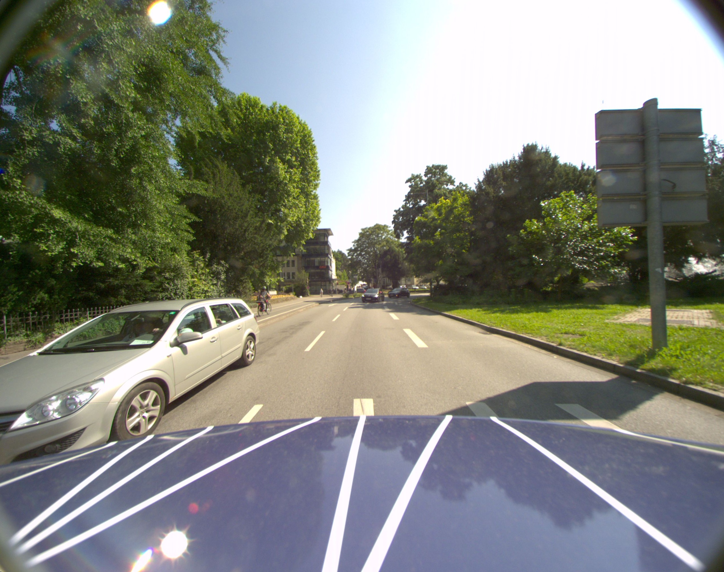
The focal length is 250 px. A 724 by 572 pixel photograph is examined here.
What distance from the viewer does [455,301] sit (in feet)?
59.2

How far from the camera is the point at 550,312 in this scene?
1135cm

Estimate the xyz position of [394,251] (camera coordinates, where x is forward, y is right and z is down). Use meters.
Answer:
(68.81, 8.46, -10.14)

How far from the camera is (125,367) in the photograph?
2.90 meters

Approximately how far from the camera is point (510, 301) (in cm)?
1527

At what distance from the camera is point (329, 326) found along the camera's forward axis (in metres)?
11.4

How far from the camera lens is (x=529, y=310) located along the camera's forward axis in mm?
12380

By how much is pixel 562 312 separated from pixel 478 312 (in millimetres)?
3431

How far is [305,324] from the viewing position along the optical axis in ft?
41.0

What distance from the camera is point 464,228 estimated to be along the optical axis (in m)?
21.2

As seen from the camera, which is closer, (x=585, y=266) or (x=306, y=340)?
(x=306, y=340)

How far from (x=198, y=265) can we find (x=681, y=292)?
28.2 m

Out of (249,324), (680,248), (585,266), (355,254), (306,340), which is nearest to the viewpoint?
(249,324)

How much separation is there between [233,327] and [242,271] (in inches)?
605

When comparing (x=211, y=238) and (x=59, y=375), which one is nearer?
(x=59, y=375)

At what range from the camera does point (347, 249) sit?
7892 cm

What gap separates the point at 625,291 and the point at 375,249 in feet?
200

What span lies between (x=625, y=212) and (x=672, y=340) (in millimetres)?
3359

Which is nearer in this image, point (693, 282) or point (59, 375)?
point (59, 375)

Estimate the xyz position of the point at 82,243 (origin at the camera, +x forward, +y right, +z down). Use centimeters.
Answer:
(703, -777, -125)

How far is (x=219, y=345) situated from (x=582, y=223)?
18114 millimetres

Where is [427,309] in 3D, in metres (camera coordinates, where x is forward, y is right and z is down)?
(17.54, 4.43, 1.40)

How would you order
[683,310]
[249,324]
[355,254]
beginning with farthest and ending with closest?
[355,254]
[683,310]
[249,324]
